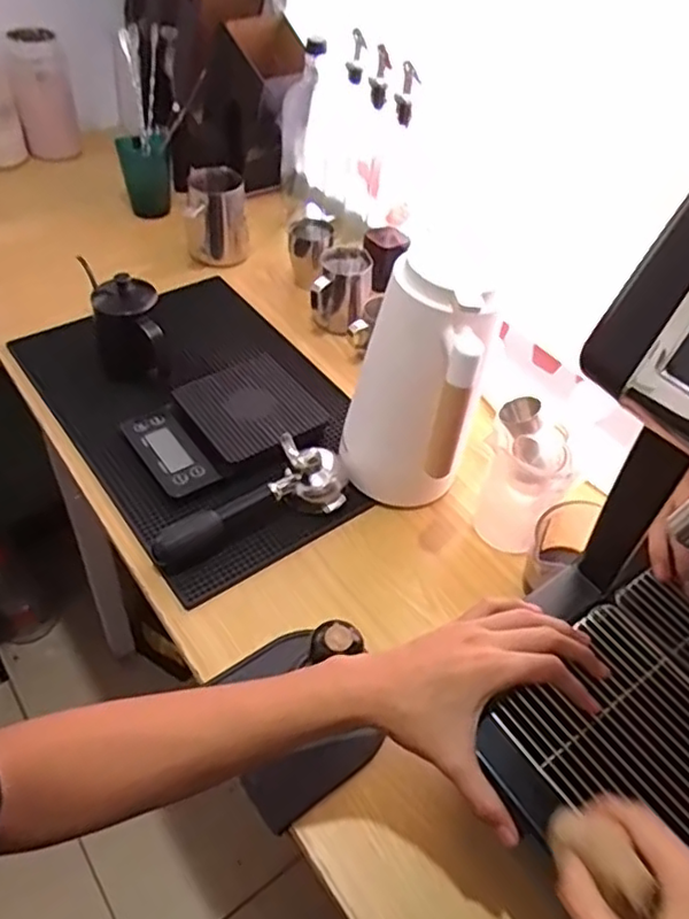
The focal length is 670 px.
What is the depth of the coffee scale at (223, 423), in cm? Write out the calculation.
Edges: (141, 460), (303, 387)
True span ≈ 19.4 cm
Apparent span = √((303 − 141)² + (460 − 387)²) = 178 px
Distance from the camera = focal length × true span / apparent span = 670 × 19.4 / 178 = 73.0 cm
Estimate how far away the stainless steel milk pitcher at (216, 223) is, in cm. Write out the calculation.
Edges: (211, 166), (219, 267)
True span ≈ 14.6 cm
Apparent span = √((219 − 211)² + (267 − 166)²) = 101 px
Distance from the camera = focal length × true span / apparent span = 670 × 14.6 / 101 = 96.9 cm
